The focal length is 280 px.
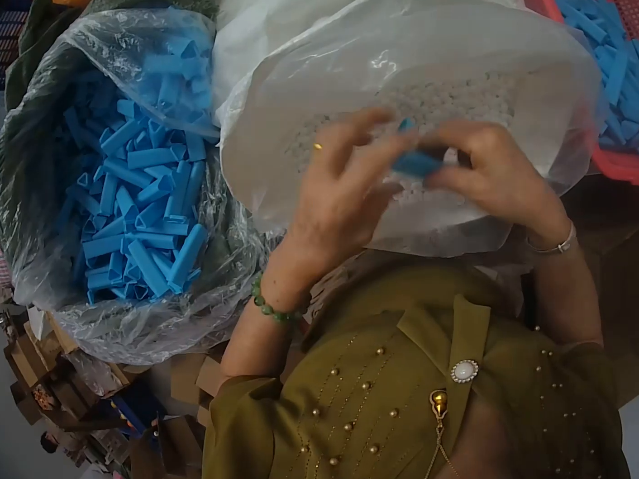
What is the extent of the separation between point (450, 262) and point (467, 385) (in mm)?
212

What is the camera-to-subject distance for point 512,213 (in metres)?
0.169

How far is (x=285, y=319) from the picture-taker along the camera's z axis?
256 millimetres

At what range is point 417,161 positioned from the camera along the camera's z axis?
0.226 m

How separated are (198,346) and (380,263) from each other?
353 millimetres

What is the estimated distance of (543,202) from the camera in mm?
157

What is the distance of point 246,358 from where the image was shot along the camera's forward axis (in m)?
0.275

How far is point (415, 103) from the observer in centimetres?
27.9

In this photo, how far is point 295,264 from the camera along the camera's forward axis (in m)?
0.227

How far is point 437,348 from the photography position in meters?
0.188

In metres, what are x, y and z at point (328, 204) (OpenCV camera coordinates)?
(0.006, -0.023, 0.185)

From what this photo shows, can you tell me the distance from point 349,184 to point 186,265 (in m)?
0.268

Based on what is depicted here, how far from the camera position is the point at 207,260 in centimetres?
38.2

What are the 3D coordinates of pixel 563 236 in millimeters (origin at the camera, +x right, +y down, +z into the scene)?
(191, -6, 157)

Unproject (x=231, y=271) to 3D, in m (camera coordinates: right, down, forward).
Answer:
(-0.129, 0.046, 0.391)
